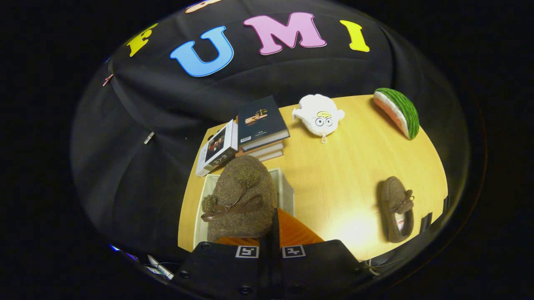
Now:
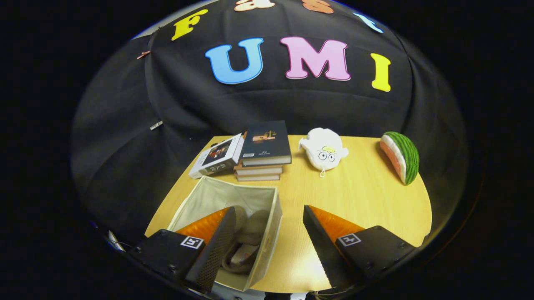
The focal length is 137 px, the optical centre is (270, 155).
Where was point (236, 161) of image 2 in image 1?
[235, 148]
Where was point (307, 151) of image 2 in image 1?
[303, 120]
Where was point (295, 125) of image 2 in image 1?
[284, 98]
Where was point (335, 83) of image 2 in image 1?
[312, 51]
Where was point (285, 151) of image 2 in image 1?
[281, 125]
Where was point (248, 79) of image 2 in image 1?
[223, 66]
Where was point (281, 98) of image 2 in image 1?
[261, 75]
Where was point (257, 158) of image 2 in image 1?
[255, 140]
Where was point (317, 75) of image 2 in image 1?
[292, 46]
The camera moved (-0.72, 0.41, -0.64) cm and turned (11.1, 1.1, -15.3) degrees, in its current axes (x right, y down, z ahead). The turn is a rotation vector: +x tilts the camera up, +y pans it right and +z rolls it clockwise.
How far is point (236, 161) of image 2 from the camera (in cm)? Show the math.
Match in image 1: (235, 148)
Lens distortion: small
With the camera's turn undone = (235, 148) rotated by (-11.1, -1.1, 15.3) degrees = (232, 165)
Shift in x = 232 − 236 = -4 px, too small to triangulate
Estimated depth ≈ 44.4 cm
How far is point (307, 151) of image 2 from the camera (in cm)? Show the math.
Match in image 1: (303, 120)
Lens distortion: too large to triangulate
Estimated depth ≈ 49.2 cm
